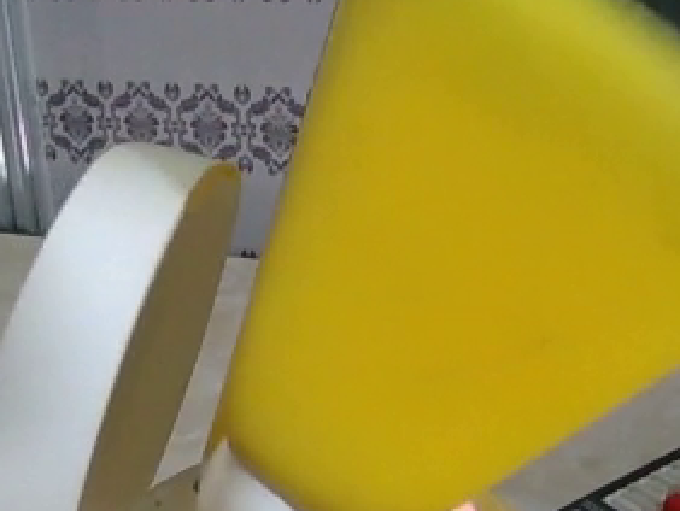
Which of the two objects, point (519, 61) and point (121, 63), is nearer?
point (519, 61)

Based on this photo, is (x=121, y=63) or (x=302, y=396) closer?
(x=302, y=396)

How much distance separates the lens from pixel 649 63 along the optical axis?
49mm

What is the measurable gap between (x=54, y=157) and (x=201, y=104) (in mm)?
151

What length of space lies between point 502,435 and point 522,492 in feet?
1.220

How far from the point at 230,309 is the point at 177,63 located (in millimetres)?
245

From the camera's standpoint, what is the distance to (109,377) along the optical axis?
60 mm

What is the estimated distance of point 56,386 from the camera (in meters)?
0.060

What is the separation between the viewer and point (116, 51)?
762 mm

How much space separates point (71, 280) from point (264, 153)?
2.296 ft

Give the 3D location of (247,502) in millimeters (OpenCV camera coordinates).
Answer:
(-6, 17, 64)

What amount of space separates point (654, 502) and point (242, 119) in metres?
0.473

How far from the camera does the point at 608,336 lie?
0.182 ft

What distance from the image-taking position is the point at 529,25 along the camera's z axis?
0.161ft

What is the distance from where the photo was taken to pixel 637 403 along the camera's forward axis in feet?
1.589

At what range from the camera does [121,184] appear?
0.221ft

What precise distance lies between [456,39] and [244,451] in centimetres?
3.0

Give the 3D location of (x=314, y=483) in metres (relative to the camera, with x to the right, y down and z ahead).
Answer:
(-0.002, 0.015, 0.061)

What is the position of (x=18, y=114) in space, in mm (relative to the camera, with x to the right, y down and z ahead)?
(-269, -117, 793)

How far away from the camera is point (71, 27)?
2.512 feet

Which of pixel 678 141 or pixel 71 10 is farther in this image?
pixel 71 10
